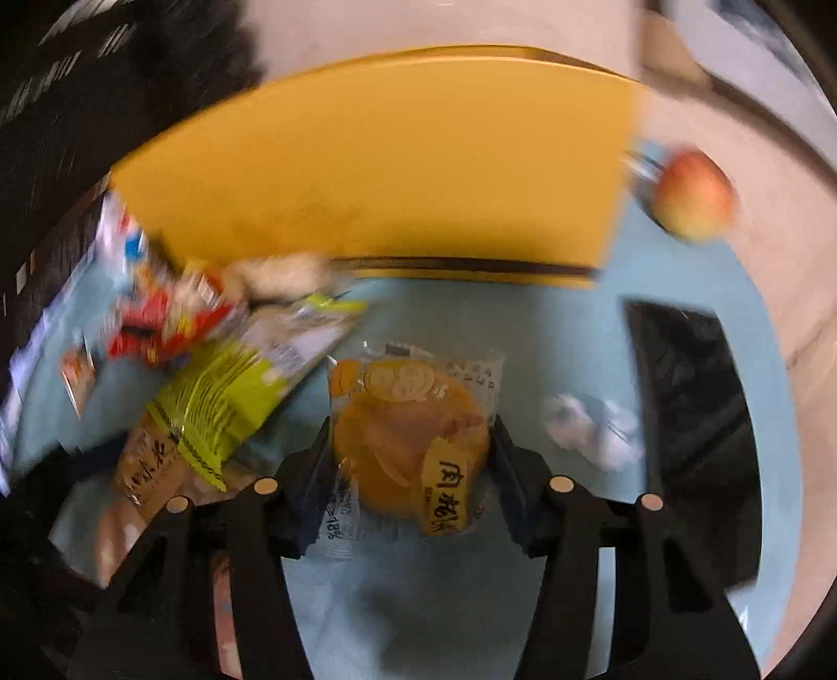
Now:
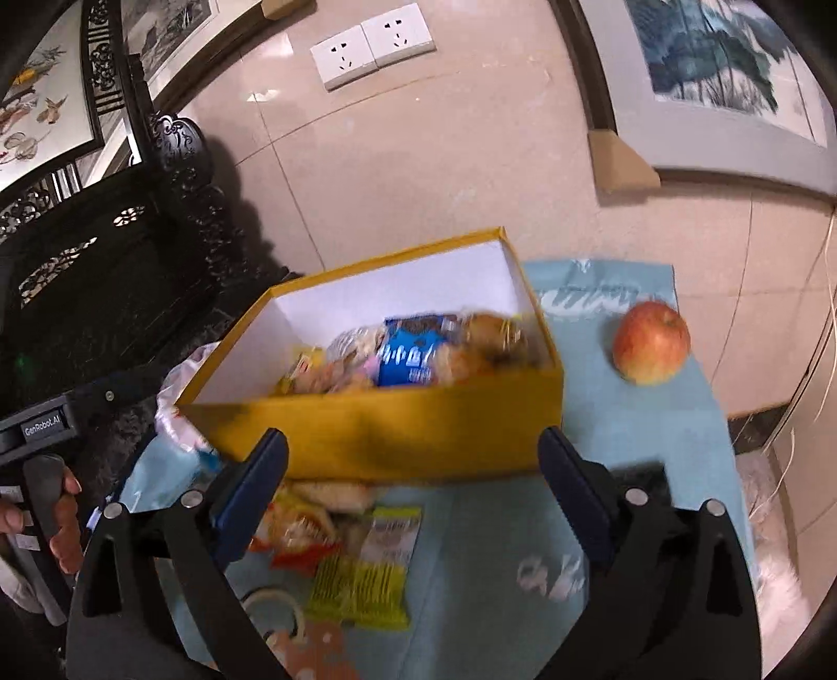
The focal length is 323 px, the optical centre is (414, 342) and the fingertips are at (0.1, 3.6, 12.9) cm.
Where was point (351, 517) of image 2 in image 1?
[283, 301]
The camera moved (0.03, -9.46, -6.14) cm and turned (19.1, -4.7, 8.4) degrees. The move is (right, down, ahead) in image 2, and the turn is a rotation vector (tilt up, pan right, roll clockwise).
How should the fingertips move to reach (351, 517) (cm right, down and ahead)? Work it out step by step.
In image 1: (283, 301)
Lens distortion: too large to triangulate
Depth ~ 23.4 cm
Right of the camera ~ -5.2 cm
Down from the camera ~ 14.4 cm
Offset = (right, down, depth) - fingertips = (-5.2, 14.4, 23.4) - (0.1, 3.6, 12.9) = (-5.3, 10.8, 10.5) cm
Between the fingers? no
